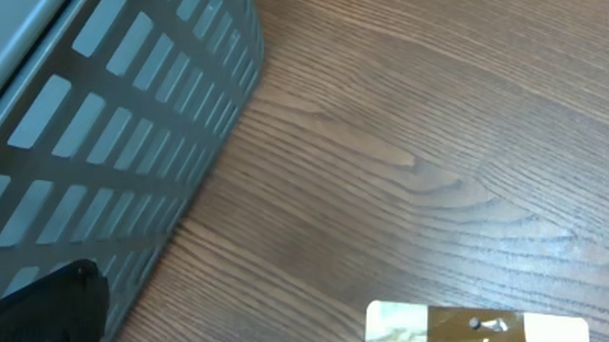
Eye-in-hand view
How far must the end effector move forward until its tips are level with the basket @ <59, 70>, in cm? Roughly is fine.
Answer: 7 cm
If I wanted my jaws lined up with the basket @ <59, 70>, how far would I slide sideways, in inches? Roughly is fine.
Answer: 4 in to the left
